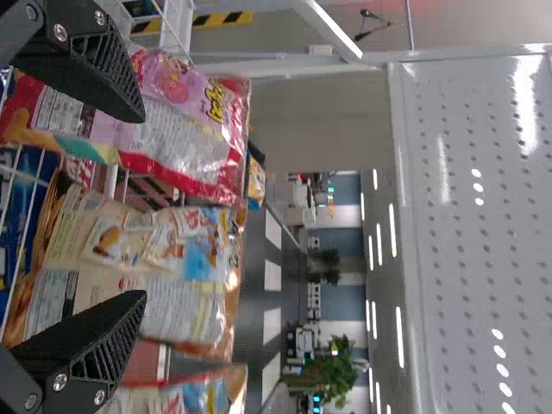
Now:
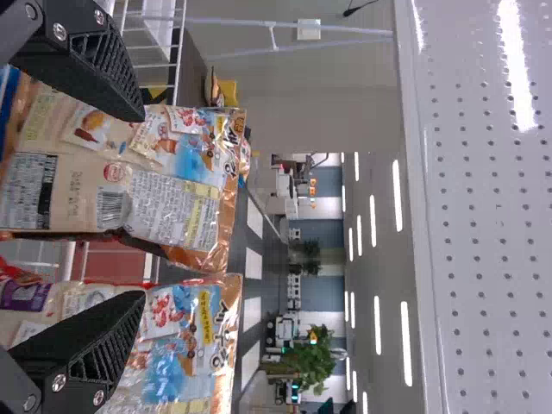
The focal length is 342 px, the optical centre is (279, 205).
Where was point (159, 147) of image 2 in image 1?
[168, 254]
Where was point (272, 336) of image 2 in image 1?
[293, 348]
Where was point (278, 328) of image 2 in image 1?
[298, 339]
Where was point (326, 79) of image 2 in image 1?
[338, 104]
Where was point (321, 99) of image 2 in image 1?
[334, 123]
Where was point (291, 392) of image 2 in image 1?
[312, 405]
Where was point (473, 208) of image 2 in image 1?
[464, 299]
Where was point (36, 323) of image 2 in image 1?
out of view
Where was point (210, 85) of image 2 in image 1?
hidden
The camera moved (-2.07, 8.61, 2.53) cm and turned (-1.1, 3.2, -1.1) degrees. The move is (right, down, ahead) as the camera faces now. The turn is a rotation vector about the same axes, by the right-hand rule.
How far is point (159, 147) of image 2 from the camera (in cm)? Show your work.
In image 1: (168, 254)
Lens distortion: small
Corrected for the turn = (168, 254) rotated by (1.1, -3.2, 1.1) degrees = (146, 246)
Parallax in y = 246 - 147 = 99 px
Pixels from centre = 246 - 205 = 41 px
Depth = (focal length * move down - pixels from centre * move ahead) / parallax = (342 * 8.61 - 41 * 2.53) / 99 = (2944.62 - 103.73) / 99 = 2840.89 / 99 = 28.7 cm
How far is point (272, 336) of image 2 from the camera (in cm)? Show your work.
In image 1: (293, 348)
Lens distortion: small
Corrected for the turn = (293, 348) rotated by (1.1, -3.2, 1.1) degrees = (271, 340)
Parallax in y = 340 - 336 = 4 px, too small to triangulate
Estimated depth: about 736.9 cm
